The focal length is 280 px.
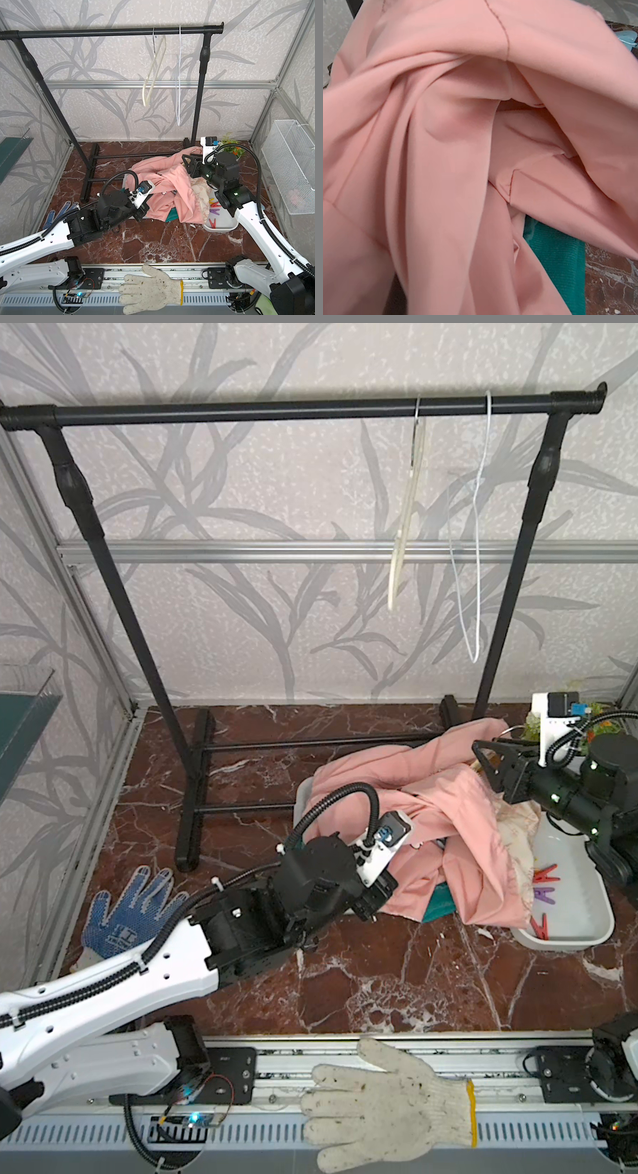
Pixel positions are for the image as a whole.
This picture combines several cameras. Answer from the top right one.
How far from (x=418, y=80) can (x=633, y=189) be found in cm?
11.9

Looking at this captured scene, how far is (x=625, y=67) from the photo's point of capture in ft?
0.415

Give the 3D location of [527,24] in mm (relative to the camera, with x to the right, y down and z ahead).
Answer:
(17, -48, 108)

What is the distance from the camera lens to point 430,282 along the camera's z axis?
78mm

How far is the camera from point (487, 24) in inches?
3.98

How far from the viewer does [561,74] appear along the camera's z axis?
0.116m

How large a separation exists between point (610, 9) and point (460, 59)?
25.70 inches

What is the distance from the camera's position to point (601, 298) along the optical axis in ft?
1.098

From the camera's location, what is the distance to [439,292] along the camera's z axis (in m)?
0.083

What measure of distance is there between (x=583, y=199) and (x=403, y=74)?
0.123 m

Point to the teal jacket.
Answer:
(555, 267)

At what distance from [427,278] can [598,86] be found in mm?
95

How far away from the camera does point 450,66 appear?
100 mm

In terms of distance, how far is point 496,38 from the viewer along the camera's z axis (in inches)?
3.96

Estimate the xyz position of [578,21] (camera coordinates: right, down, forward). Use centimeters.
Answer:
(4.2, -5.7, 13.0)
